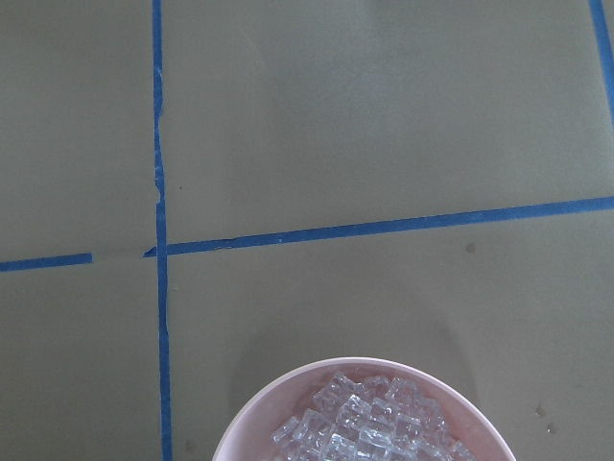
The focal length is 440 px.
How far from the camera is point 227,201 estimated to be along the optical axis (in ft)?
1.357

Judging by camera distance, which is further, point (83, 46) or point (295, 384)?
point (83, 46)

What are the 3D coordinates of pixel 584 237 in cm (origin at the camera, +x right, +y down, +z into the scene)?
(22.4, 0.7, 35.9)

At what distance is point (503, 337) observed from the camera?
0.359 metres

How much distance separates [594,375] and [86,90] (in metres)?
0.530

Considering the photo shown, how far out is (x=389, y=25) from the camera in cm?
41.0

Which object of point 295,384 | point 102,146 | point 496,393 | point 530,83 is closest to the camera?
point 295,384

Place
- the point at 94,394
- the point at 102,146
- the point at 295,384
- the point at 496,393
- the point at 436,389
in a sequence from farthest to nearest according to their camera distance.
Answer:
the point at 102,146 → the point at 94,394 → the point at 496,393 → the point at 295,384 → the point at 436,389

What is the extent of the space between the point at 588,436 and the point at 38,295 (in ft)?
1.634

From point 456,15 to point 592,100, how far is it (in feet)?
0.453

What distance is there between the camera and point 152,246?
42.1 cm

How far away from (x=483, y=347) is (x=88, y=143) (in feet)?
1.364

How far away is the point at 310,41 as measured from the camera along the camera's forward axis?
42.1 centimetres

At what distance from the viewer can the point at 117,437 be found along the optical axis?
401mm

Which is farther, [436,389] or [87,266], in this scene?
[87,266]

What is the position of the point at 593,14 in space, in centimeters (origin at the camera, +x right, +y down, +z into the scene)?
(24.6, -18.5, 38.1)

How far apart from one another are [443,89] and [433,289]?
176mm

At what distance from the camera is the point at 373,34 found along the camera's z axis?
0.412 meters

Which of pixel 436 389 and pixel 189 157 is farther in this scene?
pixel 189 157

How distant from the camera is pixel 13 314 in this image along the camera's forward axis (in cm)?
43.6

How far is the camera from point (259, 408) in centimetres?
29.7

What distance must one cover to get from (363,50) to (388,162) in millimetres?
110

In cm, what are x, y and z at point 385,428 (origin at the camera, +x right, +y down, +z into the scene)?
(5.5, 14.3, 31.9)
